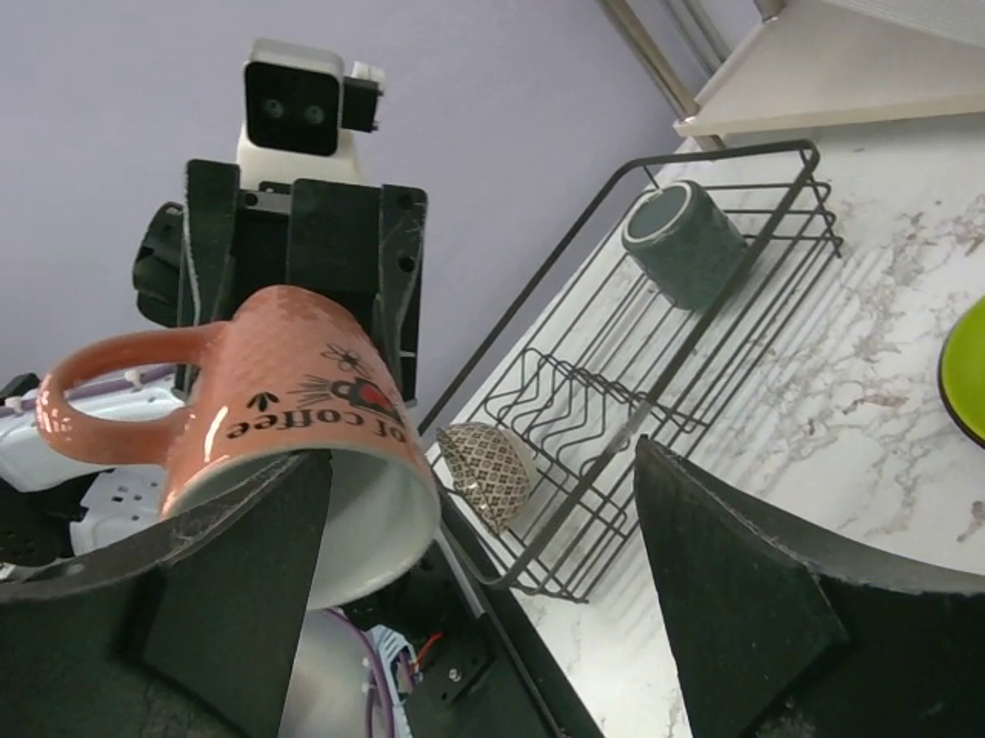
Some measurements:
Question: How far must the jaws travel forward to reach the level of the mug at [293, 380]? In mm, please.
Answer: The mug at [293, 380] is 16 millimeters ahead.

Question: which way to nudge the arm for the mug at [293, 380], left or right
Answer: I'm going with left.

